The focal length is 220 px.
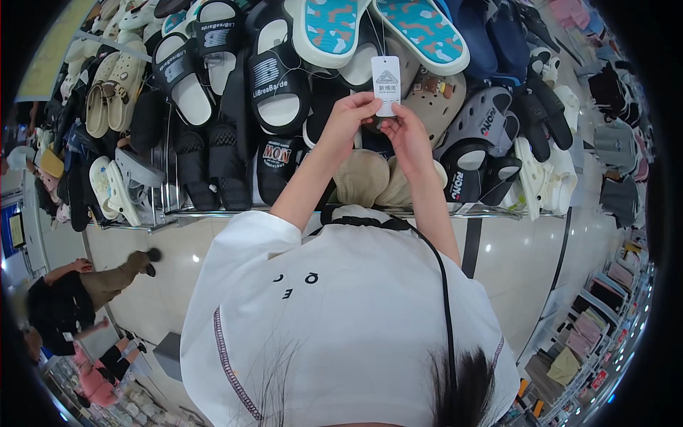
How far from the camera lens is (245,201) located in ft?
1.976

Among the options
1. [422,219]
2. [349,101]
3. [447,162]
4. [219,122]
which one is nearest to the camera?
[349,101]

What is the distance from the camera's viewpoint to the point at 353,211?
43.5 centimetres

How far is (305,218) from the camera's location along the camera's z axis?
0.344 meters

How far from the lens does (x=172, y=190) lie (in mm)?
600

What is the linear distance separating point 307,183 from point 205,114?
1.255ft

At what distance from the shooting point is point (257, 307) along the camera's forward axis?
173 millimetres

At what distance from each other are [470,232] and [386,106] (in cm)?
144.1

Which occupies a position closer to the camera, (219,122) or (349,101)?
(349,101)

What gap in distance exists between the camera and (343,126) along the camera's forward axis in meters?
0.278

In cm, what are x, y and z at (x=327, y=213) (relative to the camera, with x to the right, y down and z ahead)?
(-0.2, -0.2, 44.6)

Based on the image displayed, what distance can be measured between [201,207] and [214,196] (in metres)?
0.064

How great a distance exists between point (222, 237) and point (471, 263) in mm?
1651

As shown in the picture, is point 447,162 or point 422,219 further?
point 447,162

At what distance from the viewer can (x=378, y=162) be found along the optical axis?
1.194ft

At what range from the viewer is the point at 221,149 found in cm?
49.8

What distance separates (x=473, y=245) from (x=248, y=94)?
161.9 cm

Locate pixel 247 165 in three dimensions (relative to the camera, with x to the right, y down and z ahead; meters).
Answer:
(-0.218, -0.132, 0.548)

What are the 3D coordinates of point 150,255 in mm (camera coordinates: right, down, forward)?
(-1534, 349, 1393)

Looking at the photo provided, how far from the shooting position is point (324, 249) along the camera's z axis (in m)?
0.263

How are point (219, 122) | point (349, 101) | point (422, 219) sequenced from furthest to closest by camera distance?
point (219, 122)
point (422, 219)
point (349, 101)

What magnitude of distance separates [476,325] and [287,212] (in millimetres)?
300

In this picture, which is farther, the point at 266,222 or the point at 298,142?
the point at 298,142
